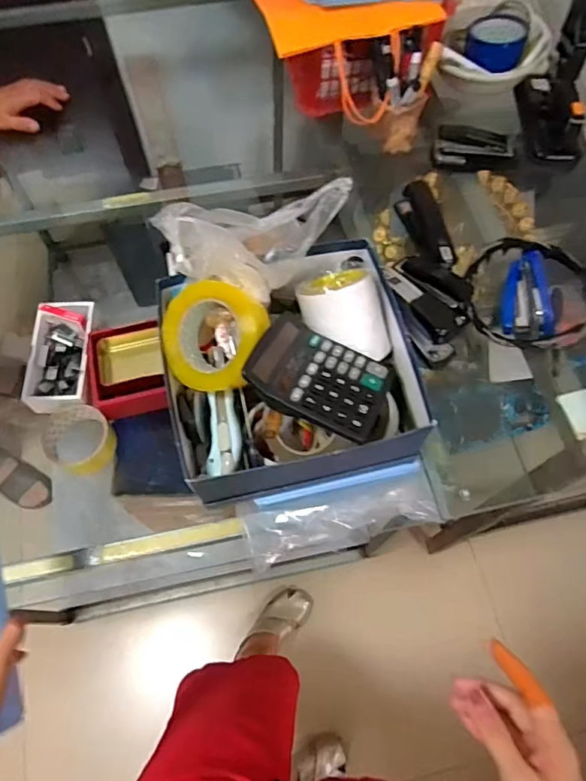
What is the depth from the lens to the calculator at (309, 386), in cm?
56.2
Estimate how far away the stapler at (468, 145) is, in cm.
83.7
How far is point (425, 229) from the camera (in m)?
0.740
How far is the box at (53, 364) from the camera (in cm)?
73.8
